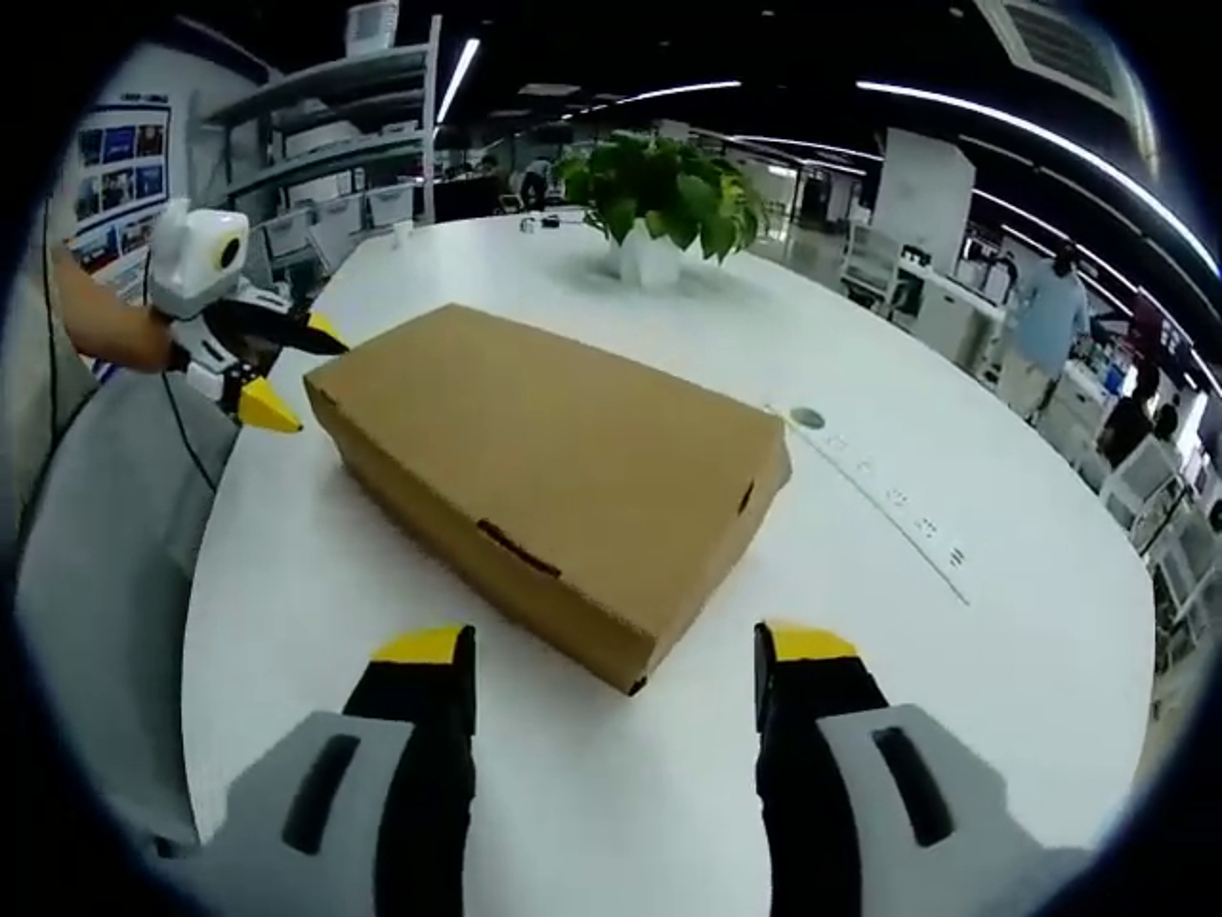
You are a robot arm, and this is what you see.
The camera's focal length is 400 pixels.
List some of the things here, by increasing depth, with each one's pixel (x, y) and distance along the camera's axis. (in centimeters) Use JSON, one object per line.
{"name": "brown cardboard box", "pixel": [596, 499], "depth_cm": 16.3}
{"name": "green potted plant", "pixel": [653, 199], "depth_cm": 55.2}
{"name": "white storage bin", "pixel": [342, 214], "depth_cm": 162.8}
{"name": "white office chair", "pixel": [869, 268], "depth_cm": 242.5}

